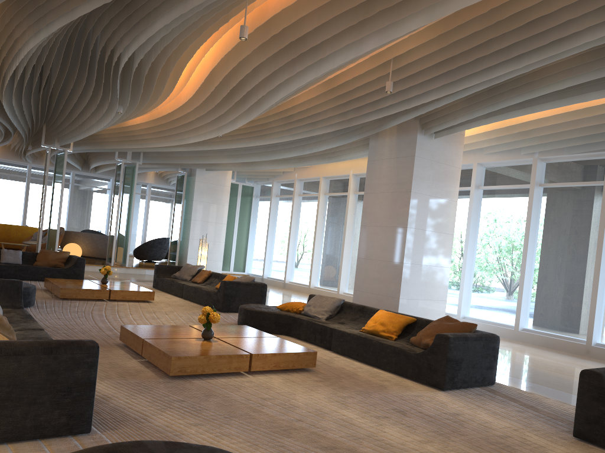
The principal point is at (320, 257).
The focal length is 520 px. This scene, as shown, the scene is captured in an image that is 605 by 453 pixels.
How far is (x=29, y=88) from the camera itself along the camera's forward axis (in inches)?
478

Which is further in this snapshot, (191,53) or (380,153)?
(380,153)

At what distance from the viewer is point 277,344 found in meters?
5.74

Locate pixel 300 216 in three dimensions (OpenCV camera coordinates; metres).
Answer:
(-0.64, -1.27, 16.58)

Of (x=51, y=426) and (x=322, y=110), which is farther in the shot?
(x=322, y=110)

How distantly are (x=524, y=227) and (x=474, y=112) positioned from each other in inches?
135

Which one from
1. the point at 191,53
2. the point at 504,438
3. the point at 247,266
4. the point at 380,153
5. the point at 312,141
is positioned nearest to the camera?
the point at 504,438

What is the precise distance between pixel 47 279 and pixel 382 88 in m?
7.03

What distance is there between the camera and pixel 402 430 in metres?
3.97

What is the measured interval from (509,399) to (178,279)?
27.7ft

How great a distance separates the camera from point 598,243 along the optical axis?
29.1 ft

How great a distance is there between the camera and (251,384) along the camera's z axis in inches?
190

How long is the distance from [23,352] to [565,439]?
3.93 metres

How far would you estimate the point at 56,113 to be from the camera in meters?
13.1

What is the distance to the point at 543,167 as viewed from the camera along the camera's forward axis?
10025mm

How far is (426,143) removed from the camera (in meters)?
9.23

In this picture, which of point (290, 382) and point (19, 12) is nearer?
point (290, 382)

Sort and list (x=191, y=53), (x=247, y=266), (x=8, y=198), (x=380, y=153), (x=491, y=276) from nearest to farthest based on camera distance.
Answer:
(x=191, y=53) → (x=380, y=153) → (x=491, y=276) → (x=247, y=266) → (x=8, y=198)

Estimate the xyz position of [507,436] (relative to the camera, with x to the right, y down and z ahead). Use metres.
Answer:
(1.46, 1.41, 4.08)

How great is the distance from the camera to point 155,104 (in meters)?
11.0

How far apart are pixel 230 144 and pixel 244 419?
31.1 feet

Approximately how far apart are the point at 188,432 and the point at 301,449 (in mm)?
761

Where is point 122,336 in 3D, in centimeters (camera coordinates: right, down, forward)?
(-222, 89, 585)
